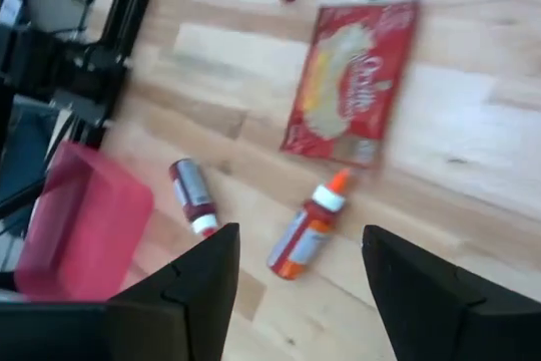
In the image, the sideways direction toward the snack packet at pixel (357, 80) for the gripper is right.
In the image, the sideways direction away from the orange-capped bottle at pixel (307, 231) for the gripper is left.
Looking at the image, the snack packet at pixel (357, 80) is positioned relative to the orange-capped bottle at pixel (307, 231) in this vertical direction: up.
